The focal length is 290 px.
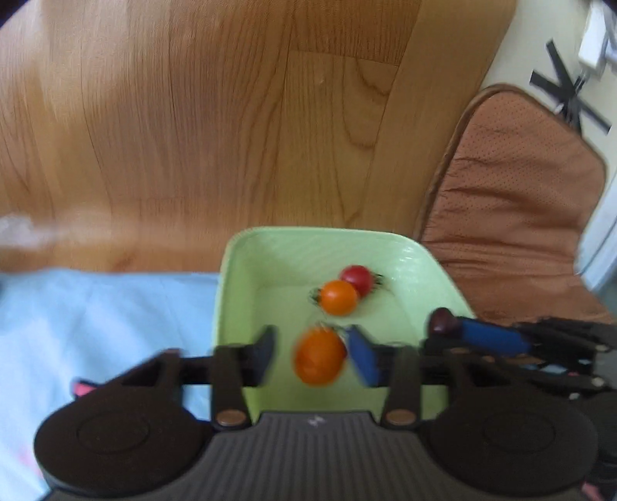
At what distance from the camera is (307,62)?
0.164m

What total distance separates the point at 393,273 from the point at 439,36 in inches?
7.93

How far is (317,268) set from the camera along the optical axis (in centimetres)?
23.4

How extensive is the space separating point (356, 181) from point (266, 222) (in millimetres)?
92

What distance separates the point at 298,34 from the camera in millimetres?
145

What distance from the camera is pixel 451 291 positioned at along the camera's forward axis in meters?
0.195

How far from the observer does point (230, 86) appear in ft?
0.553

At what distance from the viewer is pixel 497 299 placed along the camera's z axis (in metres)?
0.258

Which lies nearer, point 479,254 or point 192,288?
point 192,288

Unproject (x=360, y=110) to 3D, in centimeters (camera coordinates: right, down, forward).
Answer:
(3.5, -12.2, 20.1)

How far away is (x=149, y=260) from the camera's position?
237mm

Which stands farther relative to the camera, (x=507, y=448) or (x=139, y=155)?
(x=139, y=155)

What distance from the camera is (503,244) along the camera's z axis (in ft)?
0.990

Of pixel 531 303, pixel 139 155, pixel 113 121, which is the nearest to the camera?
pixel 113 121

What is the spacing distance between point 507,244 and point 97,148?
447 mm

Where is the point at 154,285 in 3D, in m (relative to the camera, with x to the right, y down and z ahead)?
(-0.141, 0.017, 0.221)

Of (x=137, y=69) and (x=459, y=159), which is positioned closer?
(x=137, y=69)

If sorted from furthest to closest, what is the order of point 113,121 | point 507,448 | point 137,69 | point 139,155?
point 139,155 → point 113,121 → point 137,69 → point 507,448

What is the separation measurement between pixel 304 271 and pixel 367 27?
194 mm

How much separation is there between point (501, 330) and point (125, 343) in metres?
0.254

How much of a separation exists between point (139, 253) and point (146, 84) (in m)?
0.153

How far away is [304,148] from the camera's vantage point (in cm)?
22.0

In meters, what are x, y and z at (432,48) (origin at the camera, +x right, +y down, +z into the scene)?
(0.087, -0.163, 0.157)
